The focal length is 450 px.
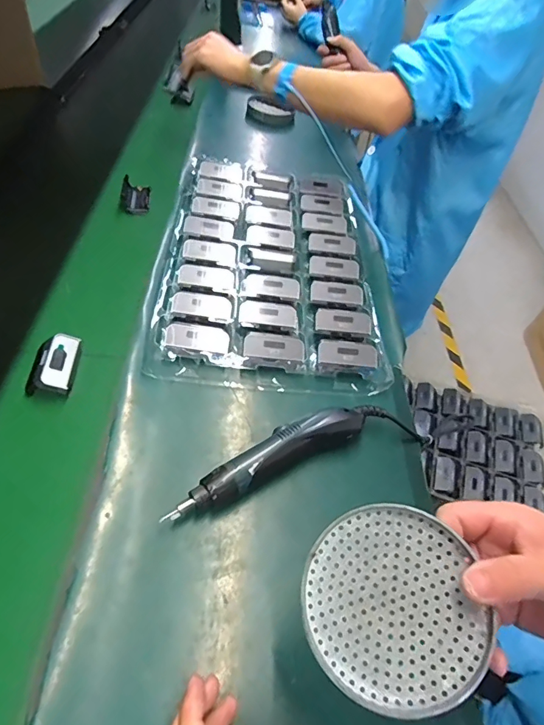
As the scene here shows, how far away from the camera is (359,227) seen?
73.2cm

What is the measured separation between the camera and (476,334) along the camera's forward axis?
167.4 centimetres

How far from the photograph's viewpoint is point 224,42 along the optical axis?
770 mm

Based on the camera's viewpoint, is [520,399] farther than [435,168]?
Yes

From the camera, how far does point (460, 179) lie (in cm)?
86.1

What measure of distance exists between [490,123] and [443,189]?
134 millimetres

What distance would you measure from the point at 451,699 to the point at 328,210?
0.694m

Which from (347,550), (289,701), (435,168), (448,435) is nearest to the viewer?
(347,550)

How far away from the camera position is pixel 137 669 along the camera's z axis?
1.124 feet

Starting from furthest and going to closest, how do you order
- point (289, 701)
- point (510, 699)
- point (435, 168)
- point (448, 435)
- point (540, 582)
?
point (448, 435)
point (435, 168)
point (510, 699)
point (289, 701)
point (540, 582)

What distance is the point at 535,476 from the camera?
89.7 centimetres

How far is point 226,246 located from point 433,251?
521mm

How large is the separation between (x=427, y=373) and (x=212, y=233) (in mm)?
1019

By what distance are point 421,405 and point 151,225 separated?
0.662m

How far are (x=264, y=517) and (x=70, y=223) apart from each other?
3.379 feet

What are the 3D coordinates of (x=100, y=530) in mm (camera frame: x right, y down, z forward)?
(-150, 147, 392)

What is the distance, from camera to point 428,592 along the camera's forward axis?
27.4 centimetres

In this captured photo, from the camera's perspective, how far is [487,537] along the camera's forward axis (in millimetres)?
292

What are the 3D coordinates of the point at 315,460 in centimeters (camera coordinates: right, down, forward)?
(4.7, 10.5, 47.9)

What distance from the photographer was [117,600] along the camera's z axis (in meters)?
0.365

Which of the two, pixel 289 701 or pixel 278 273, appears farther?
pixel 278 273

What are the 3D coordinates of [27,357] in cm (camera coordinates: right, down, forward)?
(-29.2, -0.5, 53.3)
